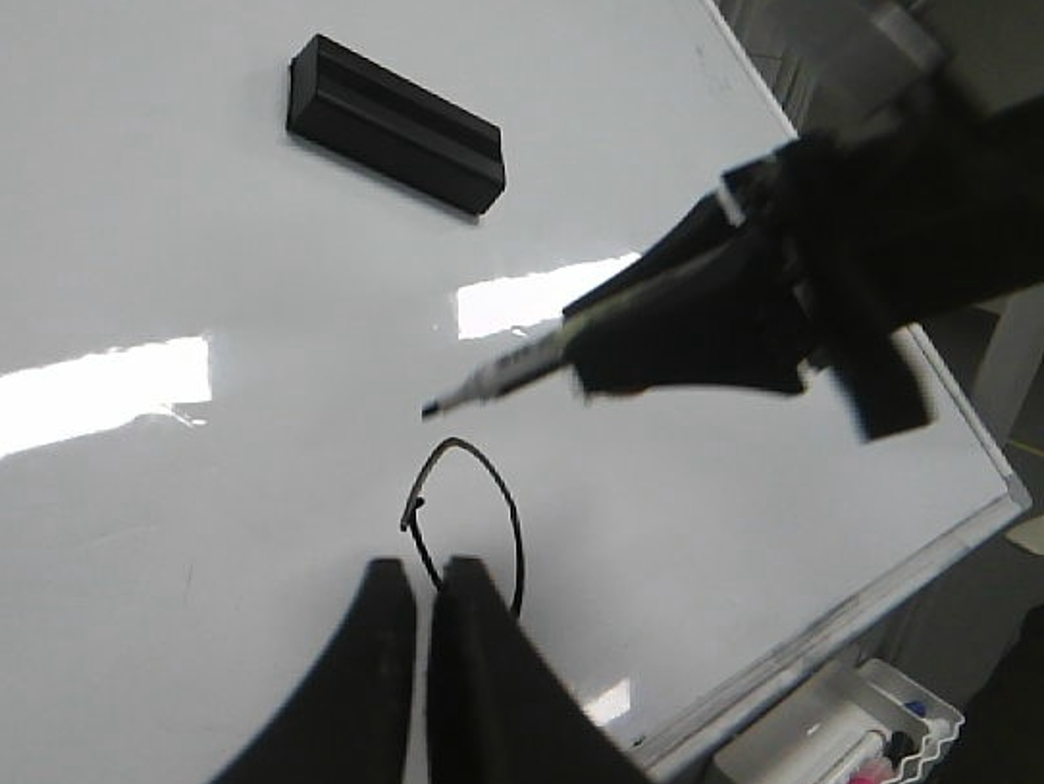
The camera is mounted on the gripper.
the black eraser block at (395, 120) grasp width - 5.3 cm
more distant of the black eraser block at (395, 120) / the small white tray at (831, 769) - The small white tray
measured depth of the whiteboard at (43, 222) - 36.1 cm
